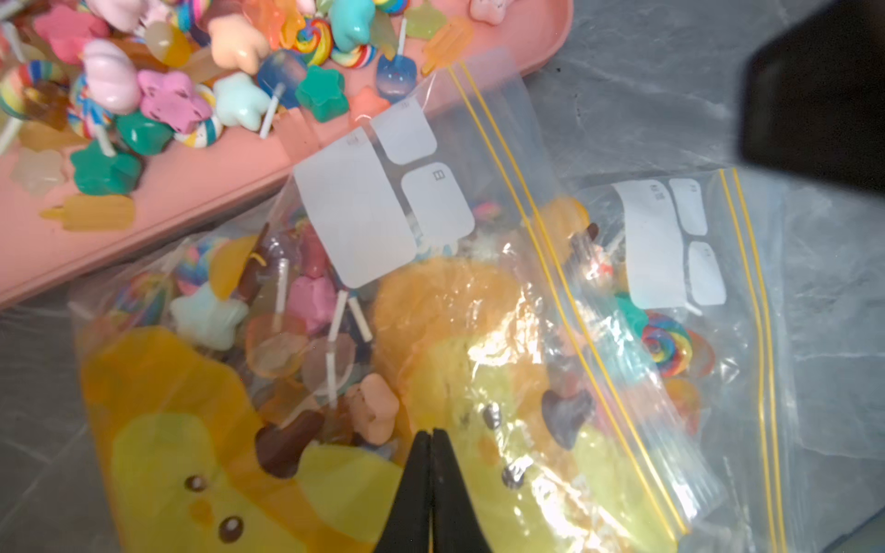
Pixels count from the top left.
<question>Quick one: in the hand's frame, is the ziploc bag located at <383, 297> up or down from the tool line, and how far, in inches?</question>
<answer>Move the gripper 1.3 in up.</answer>
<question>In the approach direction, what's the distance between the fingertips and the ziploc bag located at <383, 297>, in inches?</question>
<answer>1.1 in forward.</answer>
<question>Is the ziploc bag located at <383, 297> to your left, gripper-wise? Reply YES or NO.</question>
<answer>YES.</answer>
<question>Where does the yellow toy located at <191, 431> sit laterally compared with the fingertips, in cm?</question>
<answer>It's 7.6 cm left.</answer>
